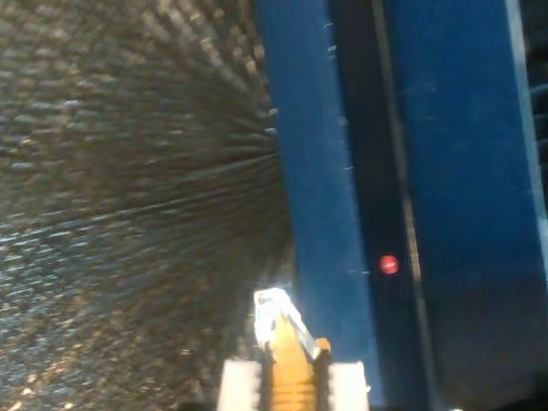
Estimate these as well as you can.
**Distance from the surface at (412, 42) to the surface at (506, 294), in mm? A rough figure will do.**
Roughly 189 millimeters.

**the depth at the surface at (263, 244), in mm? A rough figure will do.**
Roughly 359 millimeters.

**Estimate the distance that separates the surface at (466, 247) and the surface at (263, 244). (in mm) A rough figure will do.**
Roughly 189 millimeters.

